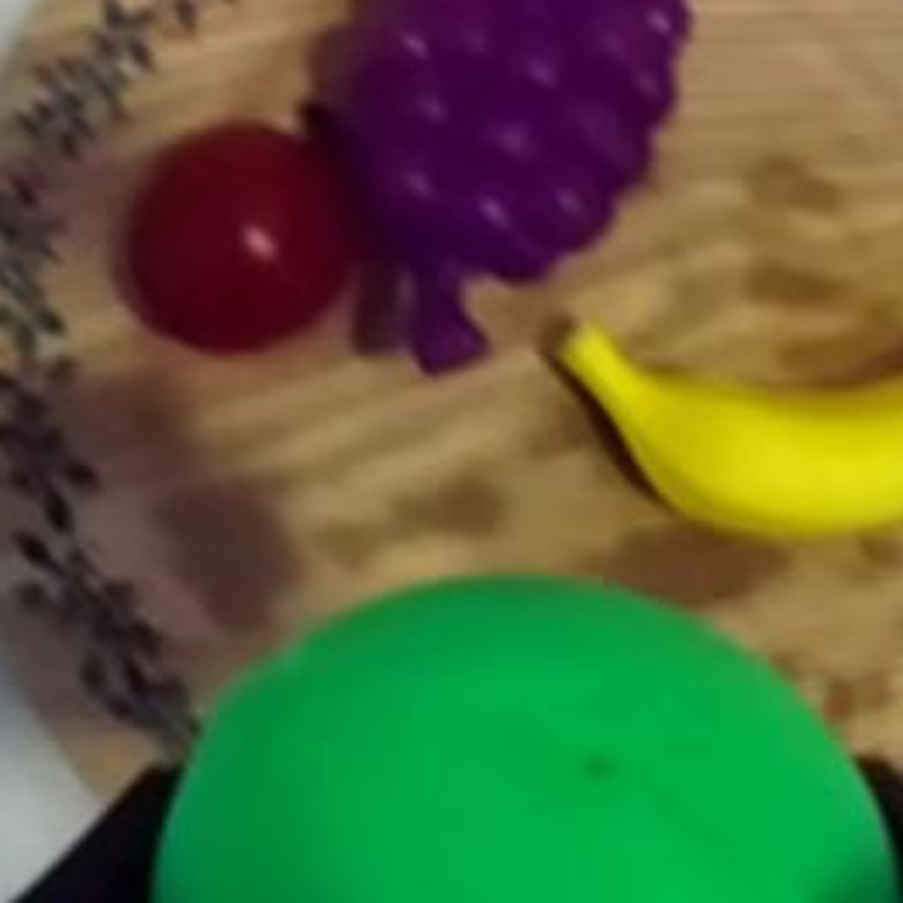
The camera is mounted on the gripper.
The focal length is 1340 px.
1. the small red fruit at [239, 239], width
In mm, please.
Roughly 49 mm
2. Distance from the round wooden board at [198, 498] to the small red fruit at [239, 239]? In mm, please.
Roughly 73 mm
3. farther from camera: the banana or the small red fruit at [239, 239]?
The banana
